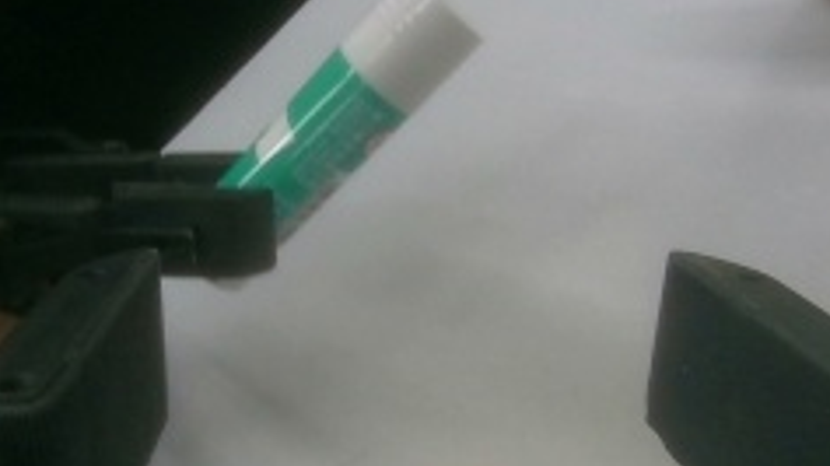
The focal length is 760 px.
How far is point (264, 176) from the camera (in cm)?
20.1
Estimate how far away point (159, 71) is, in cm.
120.1
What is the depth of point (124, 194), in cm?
19.8
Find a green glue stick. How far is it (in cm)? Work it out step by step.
Position in the image: (407, 43)
Opposite edges: (272, 190), (446, 3)
Size in the image = sqrt((446 - 272)**2 + (190 - 3)**2) = 255 px
Physical size ~ 6.5 cm
Depth = focal length * physical size / size in the image = 760 * 6.5 / 255 = 19.4 cm
